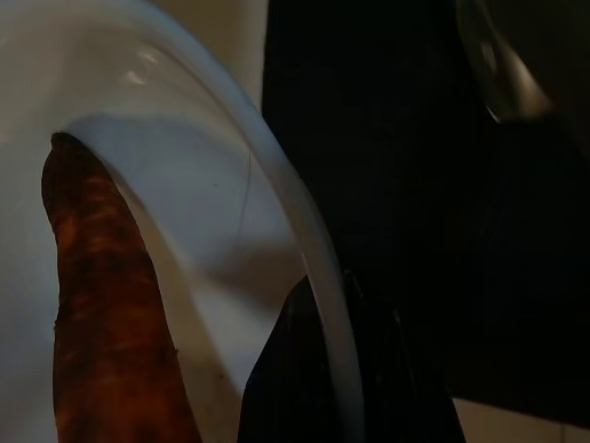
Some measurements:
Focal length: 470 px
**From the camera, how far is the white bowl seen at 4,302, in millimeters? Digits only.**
165

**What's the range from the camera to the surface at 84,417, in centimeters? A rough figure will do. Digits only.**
10

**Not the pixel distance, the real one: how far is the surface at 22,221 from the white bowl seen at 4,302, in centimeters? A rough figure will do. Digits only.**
3

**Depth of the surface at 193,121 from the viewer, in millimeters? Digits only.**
118

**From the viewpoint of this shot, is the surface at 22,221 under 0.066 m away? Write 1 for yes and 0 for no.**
0

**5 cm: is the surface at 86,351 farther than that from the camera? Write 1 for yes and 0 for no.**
1

